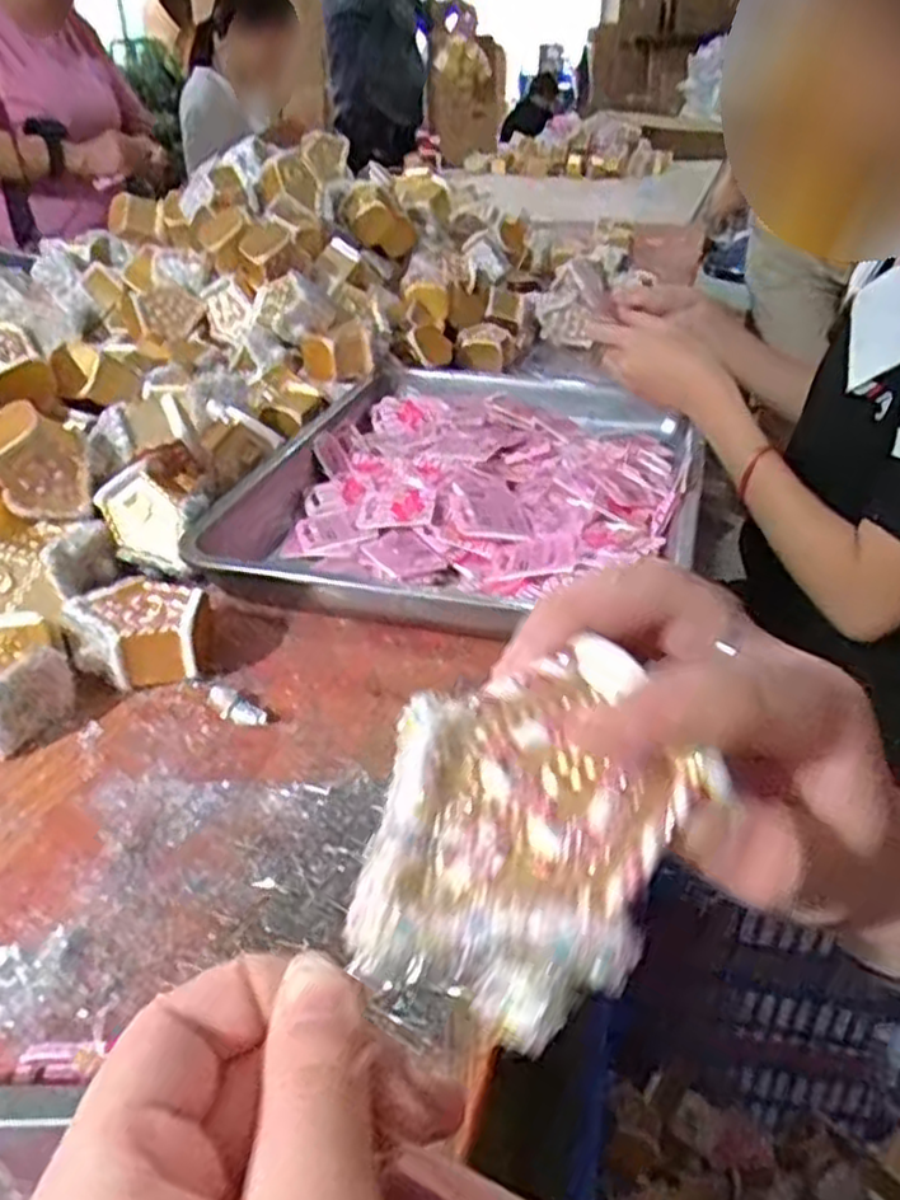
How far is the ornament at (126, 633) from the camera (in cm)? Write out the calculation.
Edges: (60, 626), (208, 627)
Real size ≈ 9.3 cm
Size in pixels = √((208 - 60)² + (627 - 626)²) = 148 px
Focal length ≈ 900 px
Distance = focal length · real size / size in pixels = 900 · 9.3 / 148 = 56.6 cm
